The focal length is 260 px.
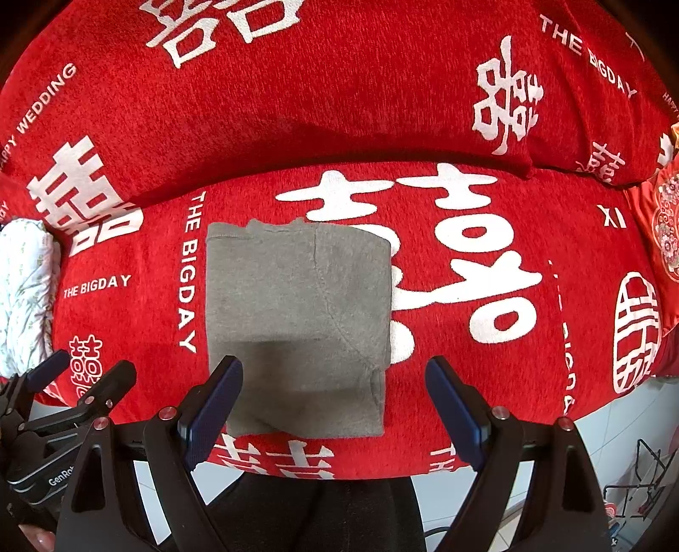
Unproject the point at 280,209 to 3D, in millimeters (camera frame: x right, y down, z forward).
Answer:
(-84, -127, 398)

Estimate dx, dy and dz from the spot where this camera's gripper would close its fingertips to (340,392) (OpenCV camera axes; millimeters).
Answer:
(7, 78, 144)

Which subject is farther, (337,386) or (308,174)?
(308,174)

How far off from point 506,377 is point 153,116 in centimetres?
65.3

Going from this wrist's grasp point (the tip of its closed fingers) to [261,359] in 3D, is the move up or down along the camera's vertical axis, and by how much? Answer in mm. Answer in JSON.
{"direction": "down", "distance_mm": 45}

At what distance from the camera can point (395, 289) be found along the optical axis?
33.6 centimetres

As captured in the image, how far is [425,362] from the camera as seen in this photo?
1.017 ft

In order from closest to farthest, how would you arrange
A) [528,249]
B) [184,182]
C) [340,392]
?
[340,392]
[528,249]
[184,182]

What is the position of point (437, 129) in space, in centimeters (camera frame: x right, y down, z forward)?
(15.4, -23.6, 31.3)

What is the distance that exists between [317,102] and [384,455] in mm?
486

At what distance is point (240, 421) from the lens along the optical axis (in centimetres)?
28.4

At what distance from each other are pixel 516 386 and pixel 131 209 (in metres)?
0.83

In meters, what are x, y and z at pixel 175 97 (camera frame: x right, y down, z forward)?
(-0.230, -0.278, 0.249)

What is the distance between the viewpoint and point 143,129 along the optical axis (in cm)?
28.3

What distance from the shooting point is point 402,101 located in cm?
28.0

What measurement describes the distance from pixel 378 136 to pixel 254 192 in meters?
0.23

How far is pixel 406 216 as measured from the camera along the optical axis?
1.211 feet

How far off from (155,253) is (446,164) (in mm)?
574

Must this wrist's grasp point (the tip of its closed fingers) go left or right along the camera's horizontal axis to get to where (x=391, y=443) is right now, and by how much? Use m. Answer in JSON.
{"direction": "right", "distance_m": 0.077}

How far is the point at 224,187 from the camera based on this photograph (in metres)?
0.44

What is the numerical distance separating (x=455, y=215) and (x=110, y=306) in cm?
68.7

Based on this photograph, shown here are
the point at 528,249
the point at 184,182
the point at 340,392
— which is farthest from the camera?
the point at 184,182

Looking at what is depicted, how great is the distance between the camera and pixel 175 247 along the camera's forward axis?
414mm

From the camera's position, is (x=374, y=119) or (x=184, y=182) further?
(x=184, y=182)

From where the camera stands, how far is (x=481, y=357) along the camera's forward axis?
0.992 feet

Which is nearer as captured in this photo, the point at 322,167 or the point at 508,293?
the point at 508,293

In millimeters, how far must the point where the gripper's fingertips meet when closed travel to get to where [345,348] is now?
157
